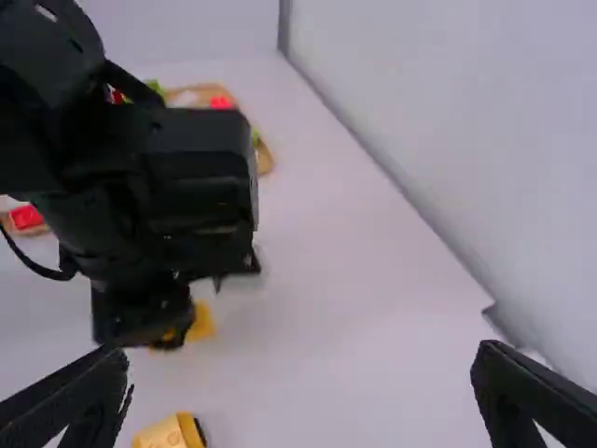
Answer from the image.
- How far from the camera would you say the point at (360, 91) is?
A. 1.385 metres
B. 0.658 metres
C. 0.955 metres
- B.
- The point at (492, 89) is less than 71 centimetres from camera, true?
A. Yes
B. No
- A.
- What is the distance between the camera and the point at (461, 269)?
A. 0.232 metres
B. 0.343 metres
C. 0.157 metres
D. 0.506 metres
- D.
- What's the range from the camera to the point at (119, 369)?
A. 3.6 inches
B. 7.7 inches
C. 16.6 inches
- A.
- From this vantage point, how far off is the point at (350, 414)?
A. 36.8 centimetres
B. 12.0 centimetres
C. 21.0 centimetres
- A.
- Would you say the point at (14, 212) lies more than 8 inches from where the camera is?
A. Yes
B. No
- A.
